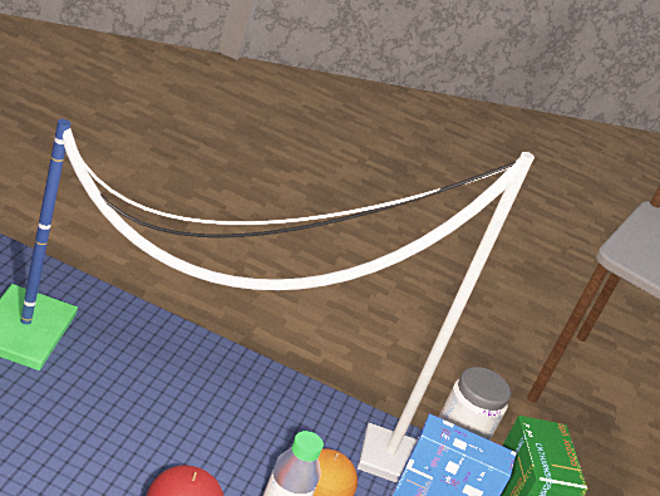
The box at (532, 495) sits 1.16 metres from the camera.
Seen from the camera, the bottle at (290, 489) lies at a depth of 1.15 metres.
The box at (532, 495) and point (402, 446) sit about 0.23 metres from each other.
